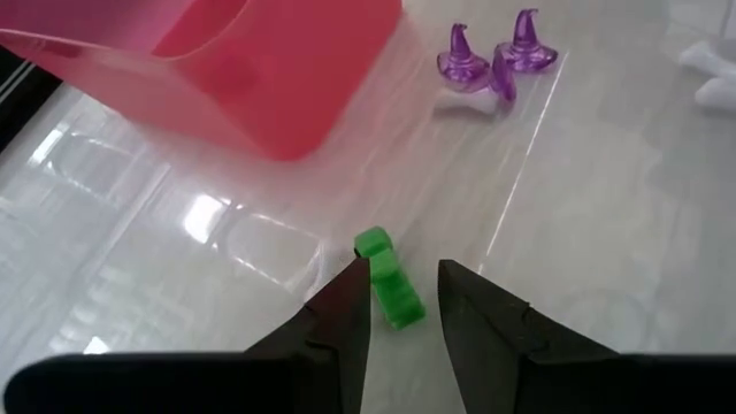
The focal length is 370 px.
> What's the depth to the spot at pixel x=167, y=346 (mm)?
144 mm
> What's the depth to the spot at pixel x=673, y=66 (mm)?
128 mm
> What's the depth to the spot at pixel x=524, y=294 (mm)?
112 mm
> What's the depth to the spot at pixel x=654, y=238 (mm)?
107 mm
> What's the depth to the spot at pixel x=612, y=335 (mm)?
100 mm
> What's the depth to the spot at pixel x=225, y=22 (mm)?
233 mm
